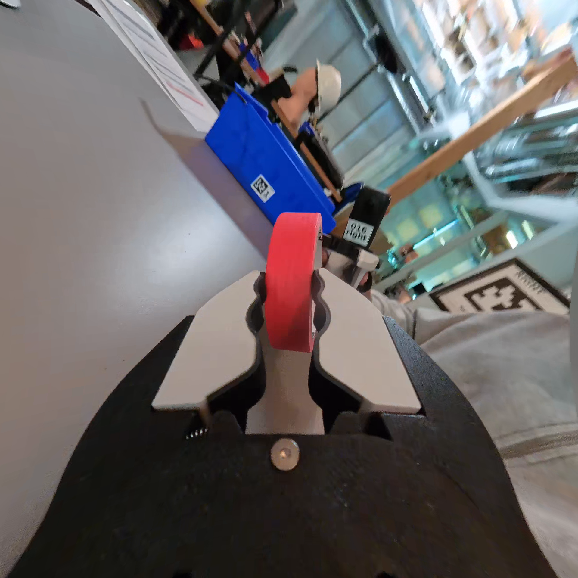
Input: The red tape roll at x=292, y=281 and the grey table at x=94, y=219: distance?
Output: 15.8 centimetres
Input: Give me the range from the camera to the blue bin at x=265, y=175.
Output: 44.1 centimetres
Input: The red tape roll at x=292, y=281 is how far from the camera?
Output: 13.0 centimetres
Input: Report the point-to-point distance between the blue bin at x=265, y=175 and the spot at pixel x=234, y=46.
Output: 404.0 centimetres
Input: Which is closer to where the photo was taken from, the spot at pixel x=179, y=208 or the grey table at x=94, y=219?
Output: The grey table at x=94, y=219
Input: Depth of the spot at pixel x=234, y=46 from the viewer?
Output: 314.1 centimetres
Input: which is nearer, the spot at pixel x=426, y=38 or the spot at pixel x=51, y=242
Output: The spot at pixel x=51, y=242
